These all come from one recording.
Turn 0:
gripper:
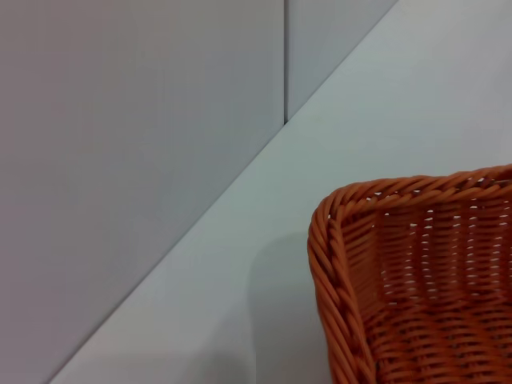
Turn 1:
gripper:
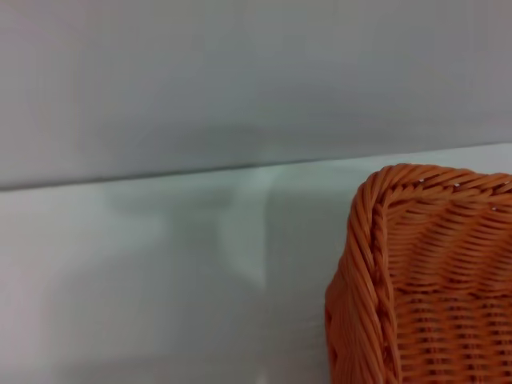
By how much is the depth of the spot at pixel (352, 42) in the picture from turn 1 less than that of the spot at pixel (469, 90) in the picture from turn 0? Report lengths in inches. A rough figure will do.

9 inches

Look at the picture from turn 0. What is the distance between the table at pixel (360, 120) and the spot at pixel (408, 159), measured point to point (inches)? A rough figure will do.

2 inches

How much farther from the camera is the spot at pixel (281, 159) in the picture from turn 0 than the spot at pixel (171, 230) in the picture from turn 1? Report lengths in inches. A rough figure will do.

3 inches

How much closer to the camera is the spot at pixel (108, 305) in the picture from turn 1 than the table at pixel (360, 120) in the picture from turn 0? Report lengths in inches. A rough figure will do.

5 inches

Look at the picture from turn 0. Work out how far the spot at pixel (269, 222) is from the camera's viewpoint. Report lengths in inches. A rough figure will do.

15 inches

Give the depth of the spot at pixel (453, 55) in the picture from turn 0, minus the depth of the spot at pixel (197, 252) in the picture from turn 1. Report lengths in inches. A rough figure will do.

6 inches

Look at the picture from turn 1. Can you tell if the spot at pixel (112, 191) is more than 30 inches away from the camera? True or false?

false

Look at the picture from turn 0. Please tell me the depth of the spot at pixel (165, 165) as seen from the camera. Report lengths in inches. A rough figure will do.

12 inches

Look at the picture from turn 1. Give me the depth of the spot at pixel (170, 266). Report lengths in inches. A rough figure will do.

12 inches

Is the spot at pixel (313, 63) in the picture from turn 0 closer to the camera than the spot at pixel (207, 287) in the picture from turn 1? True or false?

false

